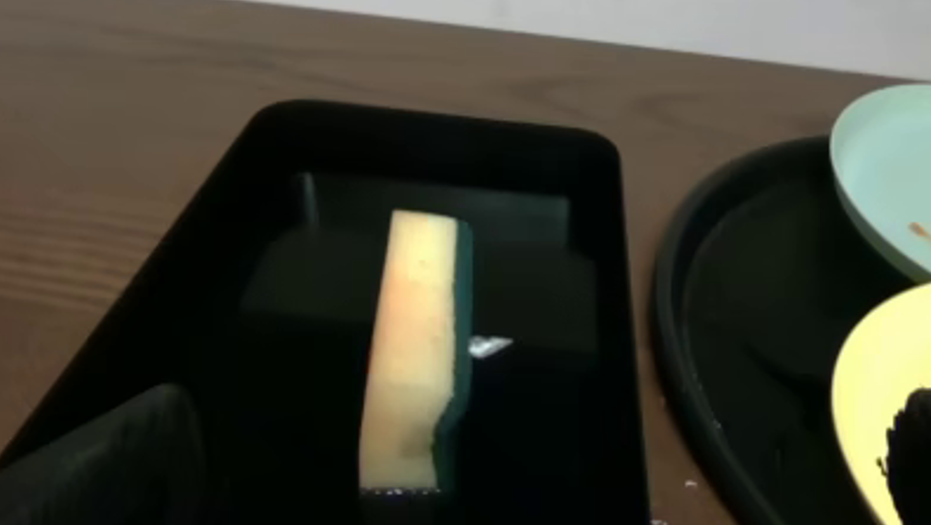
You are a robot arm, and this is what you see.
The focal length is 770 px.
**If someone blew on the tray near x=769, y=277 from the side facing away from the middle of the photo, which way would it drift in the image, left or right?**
left

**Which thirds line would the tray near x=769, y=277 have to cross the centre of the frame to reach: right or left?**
left

